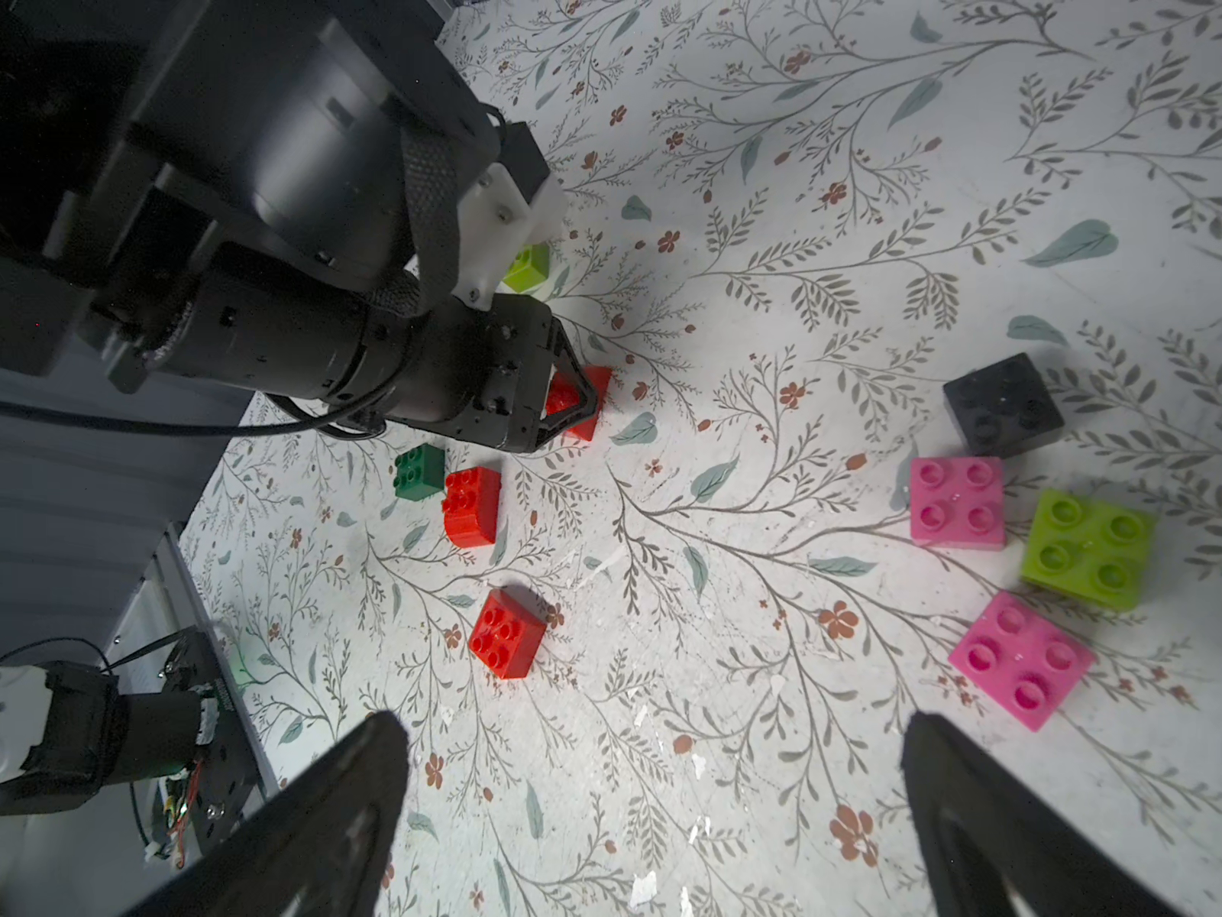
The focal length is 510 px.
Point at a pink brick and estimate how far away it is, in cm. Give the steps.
Pixel: (959, 502)
Edge pixels: (956, 457), (958, 547)
Span in the image = √((958 − 956)² + (547 − 457)²) = 90 px
Physical span ≈ 3.3 cm
Depth = focal length × physical span / span in the image = 510 × 3.3 / 90 = 18.7 cm
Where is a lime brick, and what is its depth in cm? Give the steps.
Pixel: (1089, 548)
Edge pixels: (1076, 597), (1101, 501)
Span in the image = √((1101 − 1076)² + (597 − 501)²) = 99 px
Physical span ≈ 3.3 cm
Depth = focal length × physical span / span in the image = 510 × 3.3 / 99 = 17.0 cm
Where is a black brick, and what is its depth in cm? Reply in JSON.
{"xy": [1001, 406], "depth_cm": 20.3}
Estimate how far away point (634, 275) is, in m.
0.354
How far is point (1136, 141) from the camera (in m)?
0.221
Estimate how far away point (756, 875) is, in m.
0.217
